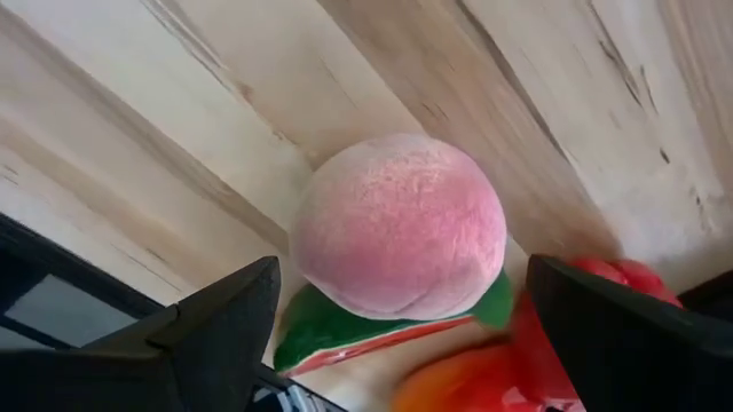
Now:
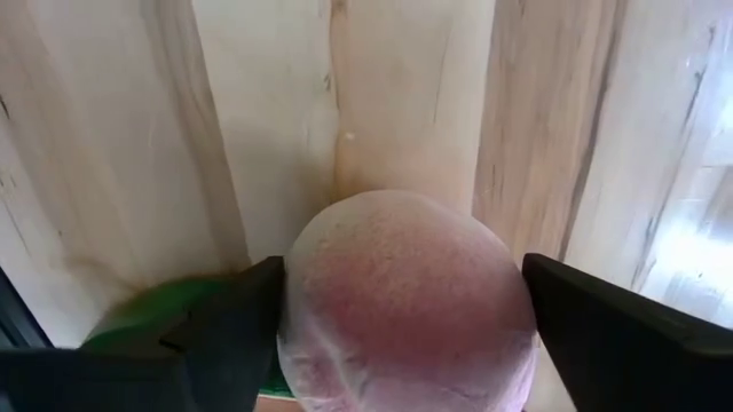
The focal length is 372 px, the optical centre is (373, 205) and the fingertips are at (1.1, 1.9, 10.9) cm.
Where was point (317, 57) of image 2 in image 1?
[260, 126]
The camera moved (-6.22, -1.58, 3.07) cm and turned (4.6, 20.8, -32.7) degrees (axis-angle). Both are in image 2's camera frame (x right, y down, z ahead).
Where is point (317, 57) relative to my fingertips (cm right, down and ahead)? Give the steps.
In image 1: (260, 126)
Lens distortion: small
Without the rotation = (260, 126) rotated by (-4.6, -20.8, 32.7) degrees = (167, 48)
Shift in x = 167 - 317 = -150 px
Pixels from centre = 167 - 373 = -206 px
Depth = (focal length * move right - pixels from centre * move ahead) / shift = (372 * (-6.22) - (-206) * 3.07) / (-150) = (-2313.84 - (-632.42)) / (-150) = -1681.42 / (-150) = 11.2 cm
Right of the camera = (x - centre x) * depth / focal length = (317 - 373) * 11.2 / 372 = -1.7 cm
Down from the camera = (y - centre y) * depth / focal length = (57 - 205) * 11.2 / 372 = -4.5 cm
Offset = (right, down, depth) - fingertips = (-1.7, -4.5, 11.2) - (1.1, 1.9, 10.9) = (-2.8, -6.4, 0.3) cm
Would the fingertips close on that exact spot? no
